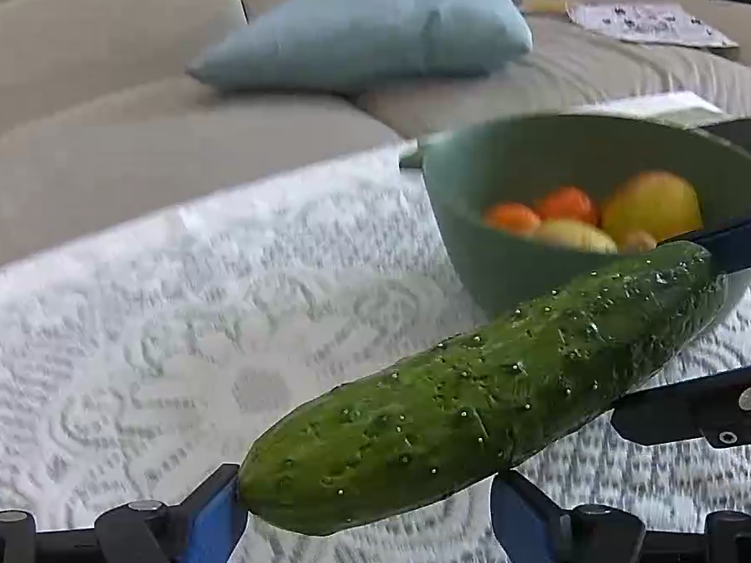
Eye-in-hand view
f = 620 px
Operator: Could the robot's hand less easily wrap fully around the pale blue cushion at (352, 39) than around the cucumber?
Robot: yes
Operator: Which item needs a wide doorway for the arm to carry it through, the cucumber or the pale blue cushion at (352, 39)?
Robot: the pale blue cushion
